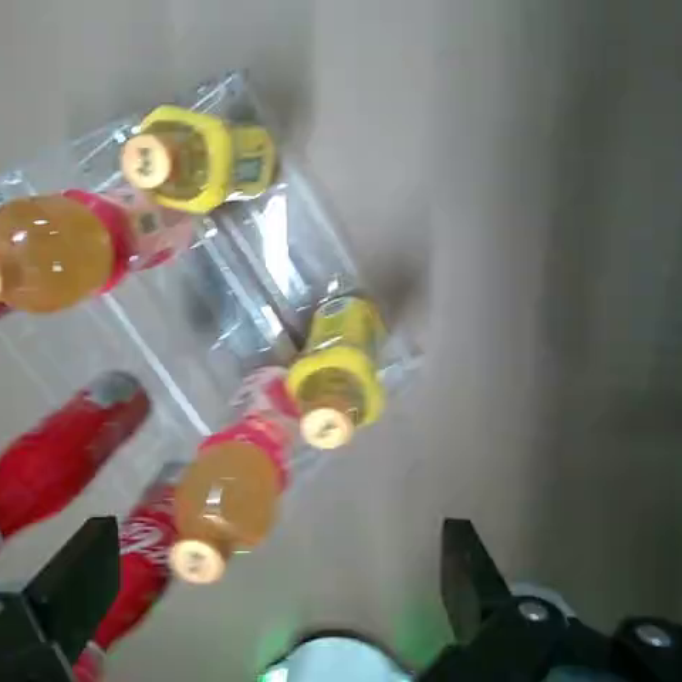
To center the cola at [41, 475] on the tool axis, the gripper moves 14.9 cm to the left and 4.1 cm down.
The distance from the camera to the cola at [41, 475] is 31.3 cm.
